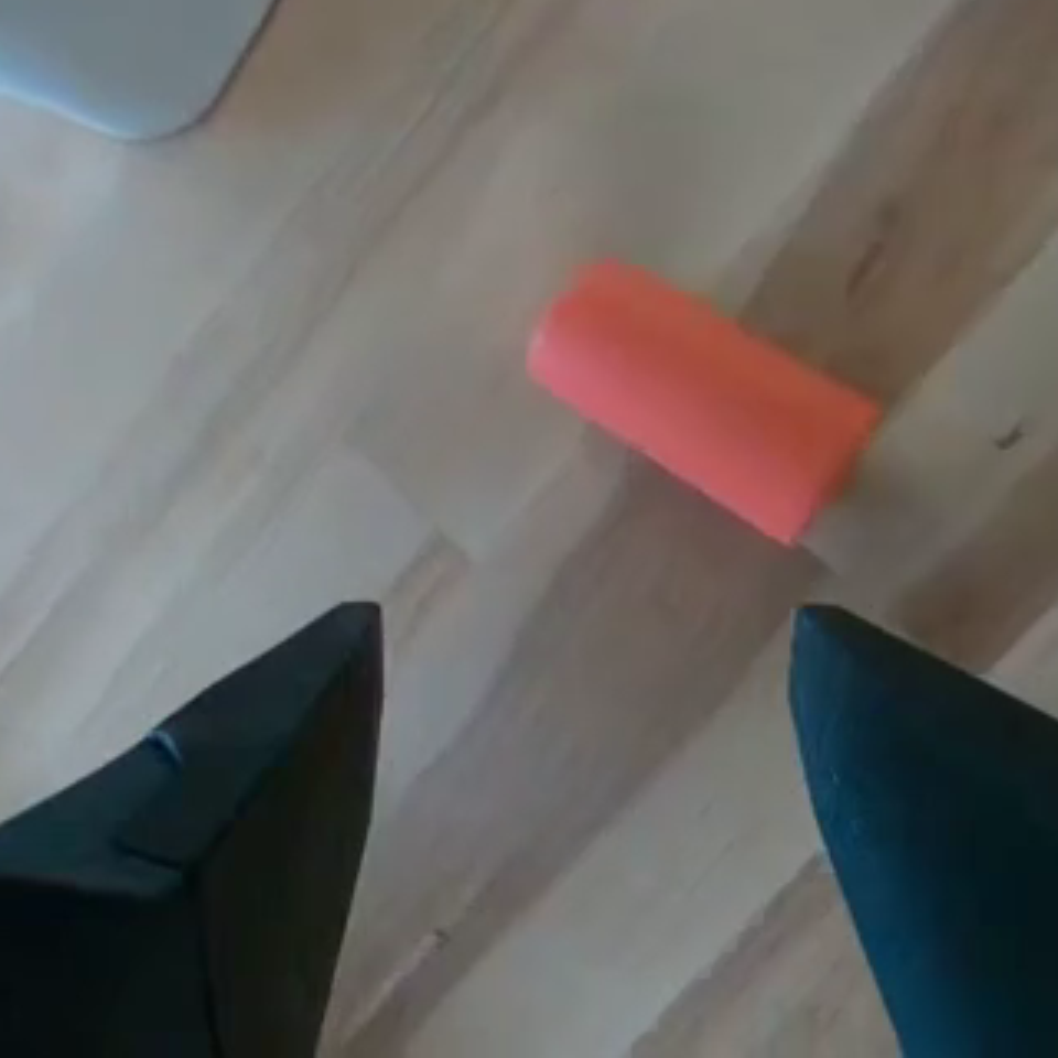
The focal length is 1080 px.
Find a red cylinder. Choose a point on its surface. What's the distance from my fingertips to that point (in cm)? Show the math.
Where the fingertips would meet: at (606, 659), depth: about 11.0 cm
Red cylinder: at (702, 401), depth: about 19.3 cm
Ahead = object depth - fingertip depth = 19.3 - 11.0 = 8.3 cm
Right of the fingertips: about 2.5 cm
Down from the fingertips: about -3.2 cm
Straight-line distance = sqrt(ahead^2 + right^2 + down^2) = sqrt(8.3^2 + 2.5^2 + (-3.2)^2) = 9.2 cm
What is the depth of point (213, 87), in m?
0.26
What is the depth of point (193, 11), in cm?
23.3
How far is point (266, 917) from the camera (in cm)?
6.8
